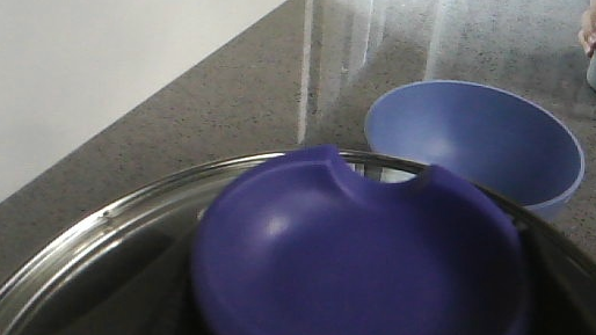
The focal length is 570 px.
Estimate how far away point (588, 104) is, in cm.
57.4
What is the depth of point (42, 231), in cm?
36.0
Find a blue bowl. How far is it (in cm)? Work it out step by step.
Pixel: (350, 288)
Endpoints: (193, 274), (527, 274)
Size in pixels = 527 - 193 = 334 px
Actual size: about 5.2 cm
Distance from the camera = focal length * actual size / size in pixels = 570 * 5.2 / 334 = 8.9 cm
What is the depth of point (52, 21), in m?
0.376
